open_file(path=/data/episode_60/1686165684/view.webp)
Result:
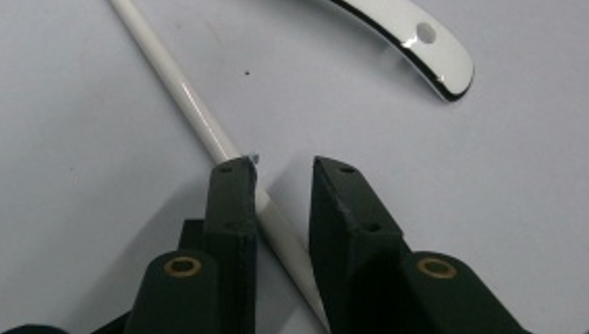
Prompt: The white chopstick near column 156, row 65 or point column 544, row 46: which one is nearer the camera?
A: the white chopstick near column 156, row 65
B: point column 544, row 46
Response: A

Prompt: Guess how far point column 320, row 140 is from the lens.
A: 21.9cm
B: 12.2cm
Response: B

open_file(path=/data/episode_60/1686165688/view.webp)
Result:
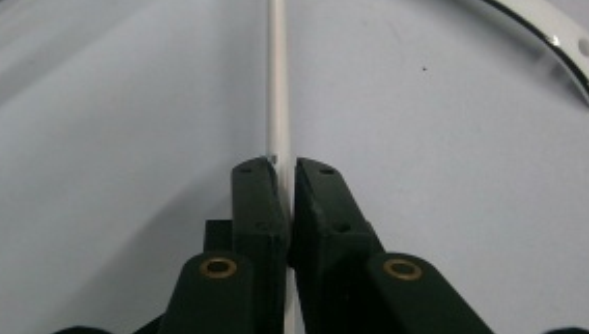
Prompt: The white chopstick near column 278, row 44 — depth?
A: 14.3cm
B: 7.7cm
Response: A

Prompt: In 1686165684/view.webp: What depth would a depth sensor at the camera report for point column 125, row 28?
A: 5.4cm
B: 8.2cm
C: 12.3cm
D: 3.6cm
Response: C

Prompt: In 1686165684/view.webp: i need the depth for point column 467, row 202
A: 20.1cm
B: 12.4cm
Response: B

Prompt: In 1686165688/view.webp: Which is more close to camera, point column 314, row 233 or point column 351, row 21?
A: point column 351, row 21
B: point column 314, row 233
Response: B

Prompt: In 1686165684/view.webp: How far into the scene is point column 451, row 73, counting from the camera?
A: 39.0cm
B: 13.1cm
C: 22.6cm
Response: B

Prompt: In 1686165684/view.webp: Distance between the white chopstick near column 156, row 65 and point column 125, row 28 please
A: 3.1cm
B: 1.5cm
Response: B

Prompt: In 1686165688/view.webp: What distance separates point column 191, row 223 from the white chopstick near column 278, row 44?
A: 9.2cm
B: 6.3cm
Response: B

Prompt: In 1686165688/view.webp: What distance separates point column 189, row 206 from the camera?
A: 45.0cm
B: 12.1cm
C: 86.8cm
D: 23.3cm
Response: B

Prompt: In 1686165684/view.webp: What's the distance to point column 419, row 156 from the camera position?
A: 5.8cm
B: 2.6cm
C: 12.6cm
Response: C

